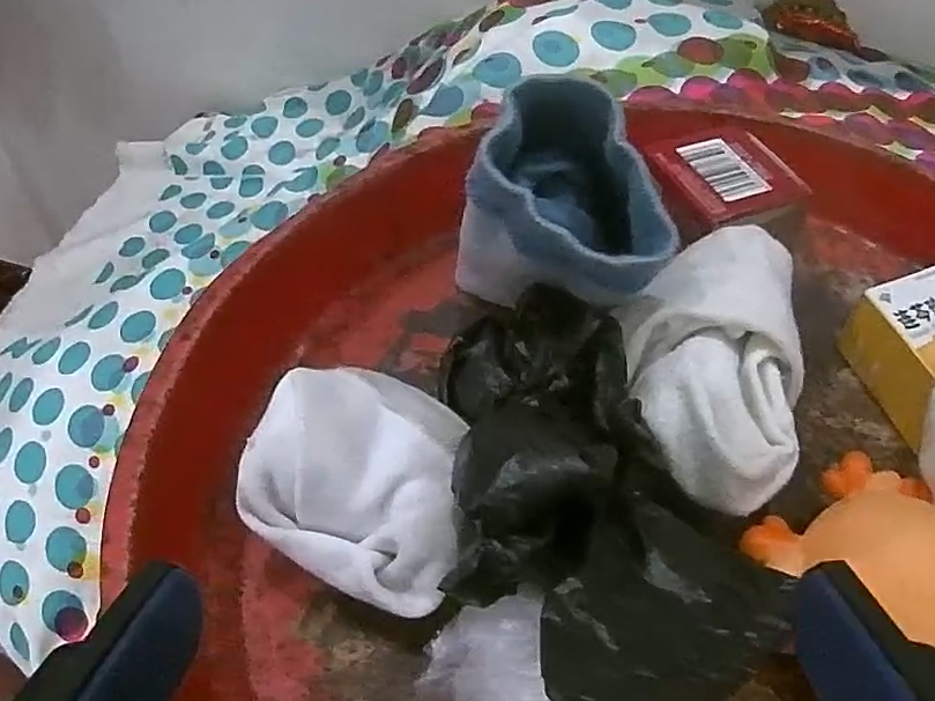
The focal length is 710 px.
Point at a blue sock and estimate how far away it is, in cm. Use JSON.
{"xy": [568, 203], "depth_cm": 18.6}
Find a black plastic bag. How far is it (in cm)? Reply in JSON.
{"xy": [591, 526], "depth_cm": 13.9}
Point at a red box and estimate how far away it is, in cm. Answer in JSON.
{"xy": [729, 174], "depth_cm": 22.3}
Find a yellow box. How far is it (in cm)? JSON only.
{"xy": [914, 330], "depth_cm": 19.6}
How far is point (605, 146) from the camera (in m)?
0.173
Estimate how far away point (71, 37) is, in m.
0.646
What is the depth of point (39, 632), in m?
0.302
